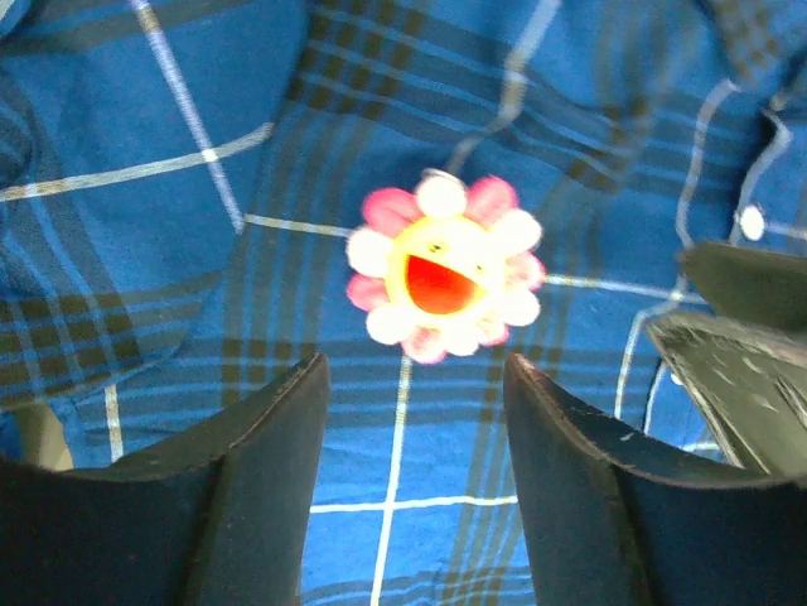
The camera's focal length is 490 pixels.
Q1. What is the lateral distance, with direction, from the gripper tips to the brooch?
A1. Approximately 1.2 cm to the right.

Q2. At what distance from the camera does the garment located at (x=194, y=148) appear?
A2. I'd say 15.4 cm.

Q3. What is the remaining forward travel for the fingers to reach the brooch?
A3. 3.5 cm or so.

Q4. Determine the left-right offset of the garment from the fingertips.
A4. 6.9 cm to the left, more or less.

